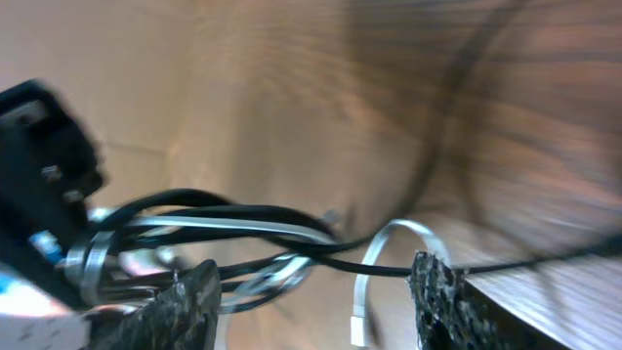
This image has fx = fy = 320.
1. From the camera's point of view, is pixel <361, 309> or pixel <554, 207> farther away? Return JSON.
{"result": "pixel <361, 309>"}
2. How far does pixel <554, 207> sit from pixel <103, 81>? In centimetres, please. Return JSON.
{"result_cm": 97.2}
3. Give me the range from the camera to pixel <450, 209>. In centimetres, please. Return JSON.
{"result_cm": 16.9}
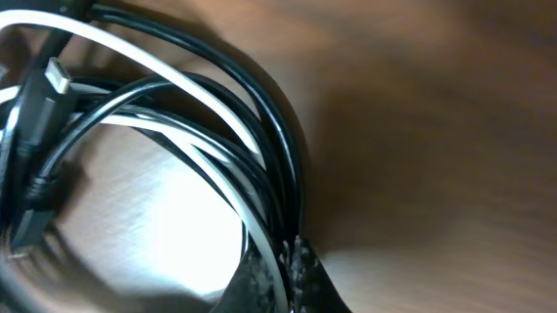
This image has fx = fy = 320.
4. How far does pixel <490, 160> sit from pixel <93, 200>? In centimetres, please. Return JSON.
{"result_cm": 12.5}
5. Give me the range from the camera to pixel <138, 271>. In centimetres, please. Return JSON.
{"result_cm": 11.1}
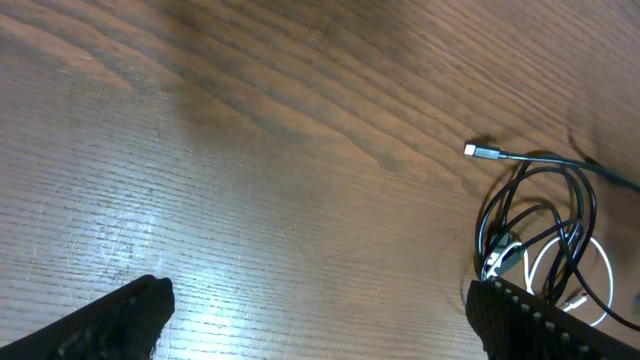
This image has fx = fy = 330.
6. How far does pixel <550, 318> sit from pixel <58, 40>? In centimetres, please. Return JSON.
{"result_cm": 22.8}
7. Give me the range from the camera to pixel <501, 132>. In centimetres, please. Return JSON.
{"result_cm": 26.7}
